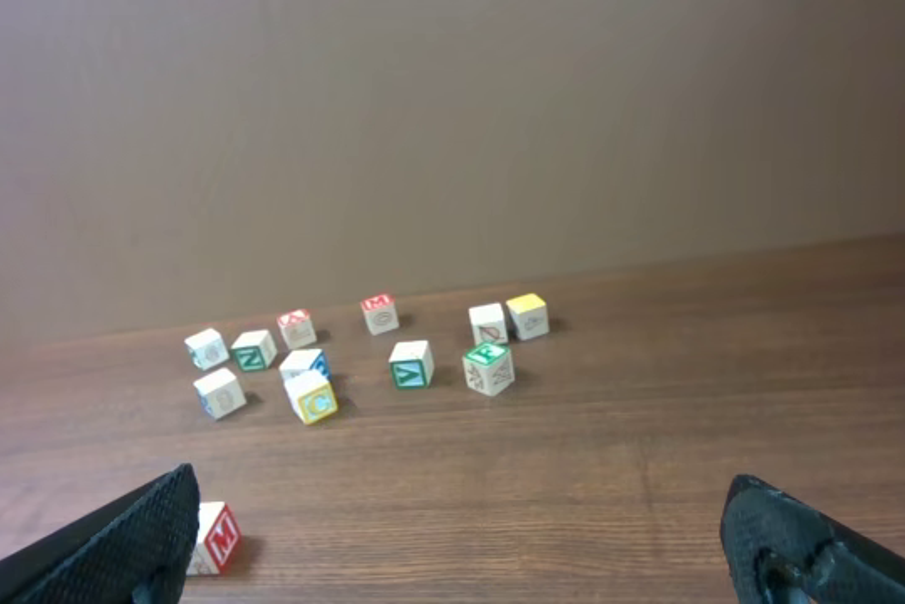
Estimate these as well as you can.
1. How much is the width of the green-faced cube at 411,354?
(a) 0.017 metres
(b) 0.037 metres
(b)
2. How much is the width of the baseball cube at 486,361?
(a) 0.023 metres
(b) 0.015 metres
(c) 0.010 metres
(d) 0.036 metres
(d)
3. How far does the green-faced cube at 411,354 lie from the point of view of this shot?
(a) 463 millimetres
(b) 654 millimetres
(a)
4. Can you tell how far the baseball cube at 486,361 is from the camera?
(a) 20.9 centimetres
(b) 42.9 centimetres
(b)
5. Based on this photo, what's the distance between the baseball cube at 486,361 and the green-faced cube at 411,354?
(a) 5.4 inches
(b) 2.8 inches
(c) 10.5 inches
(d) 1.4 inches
(b)
